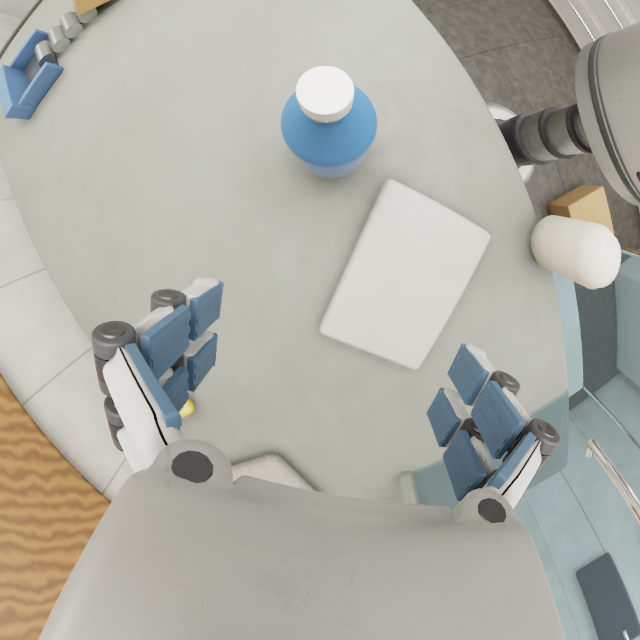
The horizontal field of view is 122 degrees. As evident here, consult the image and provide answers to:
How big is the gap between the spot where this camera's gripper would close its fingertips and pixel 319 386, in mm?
442

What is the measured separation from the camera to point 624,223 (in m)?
1.123

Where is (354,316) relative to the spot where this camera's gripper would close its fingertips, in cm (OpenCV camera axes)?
(4.9, -2.3, 34.3)

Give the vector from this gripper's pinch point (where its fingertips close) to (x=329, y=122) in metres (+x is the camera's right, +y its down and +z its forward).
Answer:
(0.000, -0.178, 0.060)

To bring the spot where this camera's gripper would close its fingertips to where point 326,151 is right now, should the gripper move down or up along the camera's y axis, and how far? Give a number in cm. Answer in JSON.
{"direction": "up", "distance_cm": 17.5}

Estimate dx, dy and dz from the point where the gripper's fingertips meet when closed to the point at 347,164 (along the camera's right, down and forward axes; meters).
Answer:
(0.021, -0.178, 0.133)

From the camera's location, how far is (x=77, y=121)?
0.379 m

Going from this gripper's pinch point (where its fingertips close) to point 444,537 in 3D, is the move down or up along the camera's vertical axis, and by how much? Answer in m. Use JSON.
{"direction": "down", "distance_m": 0.021}

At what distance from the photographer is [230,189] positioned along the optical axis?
1.447 feet

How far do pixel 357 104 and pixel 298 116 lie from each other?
5.4 cm

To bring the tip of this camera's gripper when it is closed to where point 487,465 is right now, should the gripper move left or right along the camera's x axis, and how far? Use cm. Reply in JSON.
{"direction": "right", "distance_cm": 6.2}

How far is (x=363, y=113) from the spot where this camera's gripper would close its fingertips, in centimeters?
22.3

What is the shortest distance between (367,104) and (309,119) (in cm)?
6.7

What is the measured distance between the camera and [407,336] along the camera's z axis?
0.499 m

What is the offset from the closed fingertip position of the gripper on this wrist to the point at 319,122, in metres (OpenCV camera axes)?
(-0.008, -0.180, 0.063)

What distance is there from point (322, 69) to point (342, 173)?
0.205 m

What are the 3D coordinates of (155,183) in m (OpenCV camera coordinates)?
(-0.291, -0.241, 0.438)

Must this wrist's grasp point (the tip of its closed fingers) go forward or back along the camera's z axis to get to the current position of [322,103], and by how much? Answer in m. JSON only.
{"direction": "forward", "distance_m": 0.026}

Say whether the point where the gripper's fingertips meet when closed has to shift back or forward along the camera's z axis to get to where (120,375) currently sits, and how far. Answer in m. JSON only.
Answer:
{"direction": "back", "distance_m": 0.082}

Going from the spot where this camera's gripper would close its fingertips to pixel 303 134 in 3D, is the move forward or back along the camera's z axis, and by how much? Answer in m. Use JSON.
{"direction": "forward", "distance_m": 0.089}
